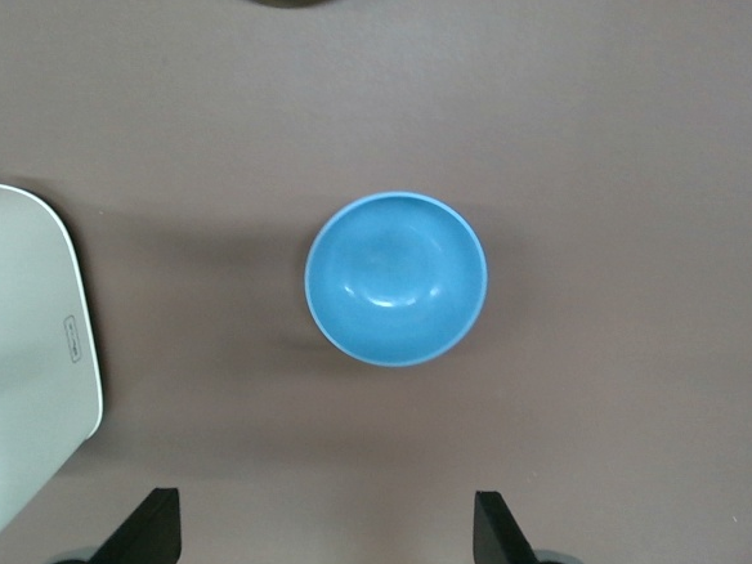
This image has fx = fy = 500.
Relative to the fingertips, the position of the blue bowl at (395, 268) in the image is higher.
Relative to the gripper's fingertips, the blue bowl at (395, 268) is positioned 4 centimeters to the right, 8 centimeters up and 26 centimeters forward.
